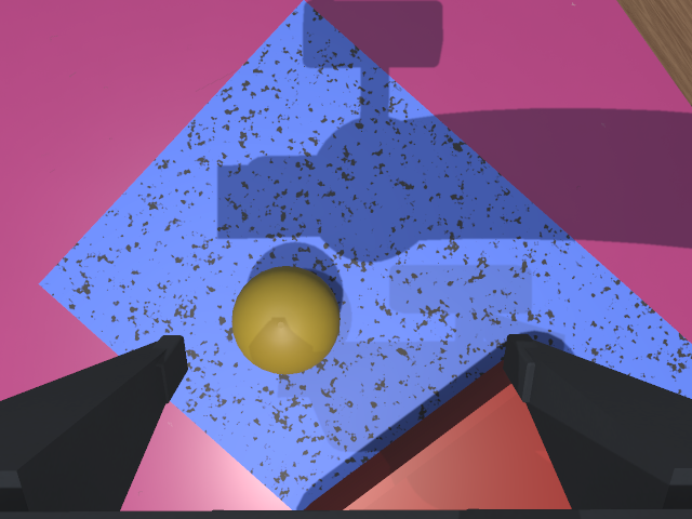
Along the camera's viewing axis, point (633, 130) is 28.0 cm out.
From the viewpoint of this photo, the ball near (285, 320) is 21.0 cm away.
Point (426, 497) sits 26.1 cm from the camera.
